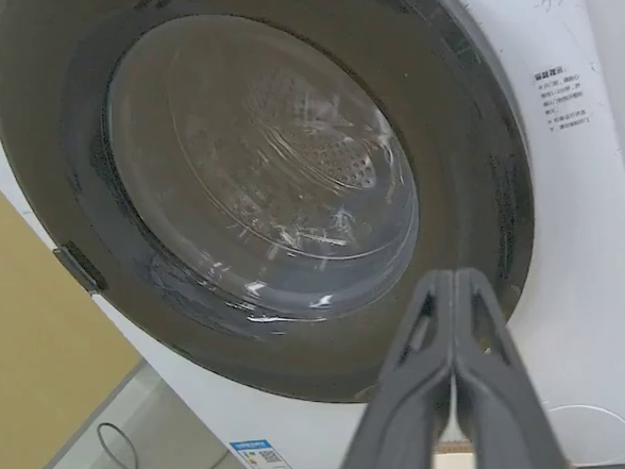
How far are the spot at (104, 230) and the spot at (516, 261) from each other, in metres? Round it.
0.42 metres

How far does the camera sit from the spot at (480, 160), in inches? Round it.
14 inches

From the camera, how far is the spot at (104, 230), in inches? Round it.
23 inches

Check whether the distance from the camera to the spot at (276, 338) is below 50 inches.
Yep

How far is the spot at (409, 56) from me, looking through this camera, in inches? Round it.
14 inches

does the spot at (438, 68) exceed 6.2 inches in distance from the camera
Yep

